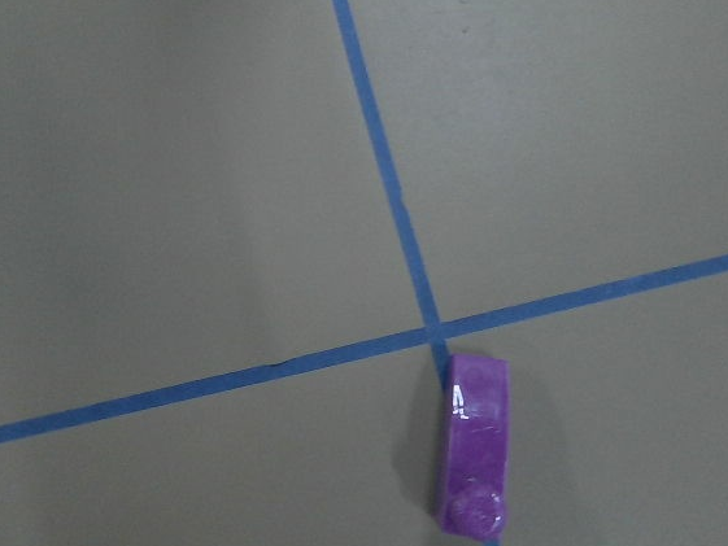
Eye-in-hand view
Input: What is the distance between the camera and pixel column 662, row 317?
Options: 36.2 cm | 19.7 cm
Output: 36.2 cm
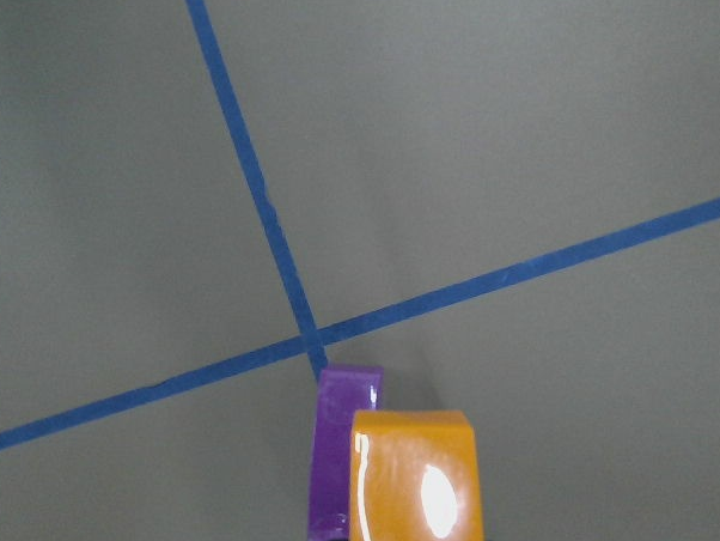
Input: What is the distance between the camera and pixel column 372, row 365?
Options: 18.5 cm | 29.9 cm
Output: 29.9 cm
